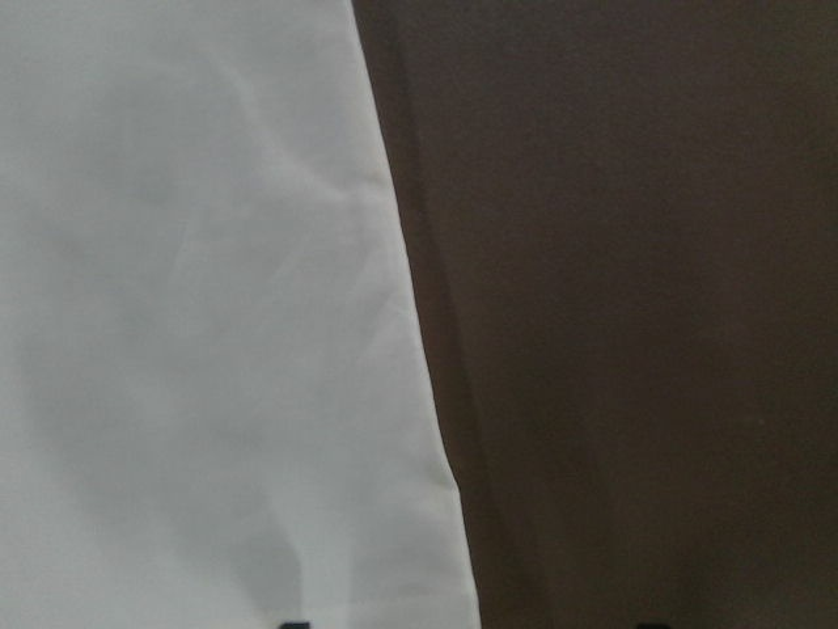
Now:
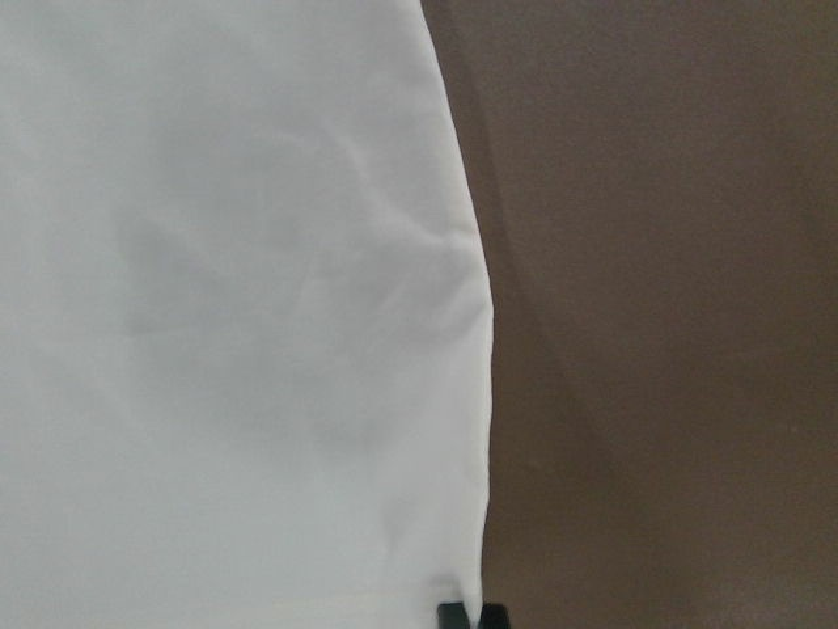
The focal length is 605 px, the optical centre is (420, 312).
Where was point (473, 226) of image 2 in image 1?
[386, 177]
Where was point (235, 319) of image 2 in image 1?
[92, 289]
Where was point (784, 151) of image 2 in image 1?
[754, 93]
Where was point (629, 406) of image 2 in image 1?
[570, 397]
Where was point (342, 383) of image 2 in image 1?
[225, 369]
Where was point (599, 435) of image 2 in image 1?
[535, 432]
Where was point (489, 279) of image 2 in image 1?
[405, 243]
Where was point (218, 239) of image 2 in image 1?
[73, 190]
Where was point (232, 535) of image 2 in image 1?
[87, 557]
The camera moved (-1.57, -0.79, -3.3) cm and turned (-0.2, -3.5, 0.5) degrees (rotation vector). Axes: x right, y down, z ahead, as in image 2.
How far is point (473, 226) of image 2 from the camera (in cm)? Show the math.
In image 1: (386, 177)
Lens distortion: small
Corrected for the turn = (386, 177) rotated by (0.2, 3.5, -0.5) degrees = (422, 175)
Parallax in x = 422 - 473 = -51 px
Pixels from centre = 422 - 420 = 2 px
Depth = (focal length * move right - pixels from centre * move ahead) / parallax = (605 * (-1.57) - 2 * (-3.3)) / (-51) = (-949.85 - (-6.6)) / (-51) = -943.25 / (-51) = 18.5 cm
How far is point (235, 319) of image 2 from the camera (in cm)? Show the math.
In image 1: (92, 289)
Lens distortion: small
Corrected for the turn = (92, 289) rotated by (0.2, 3.5, -0.5) degrees = (138, 290)
Parallax in x = 138 - 235 = -97 px
Pixels from centre = 138 - 420 = -282 px
Depth = (focal length * move right - pixels from centre * move ahead) / parallax = (605 * (-1.57) - (-282) * (-3.3)) / (-97) = (-949.85 - 930.6) / (-97) = -1880.45 / (-97) = 19.4 cm
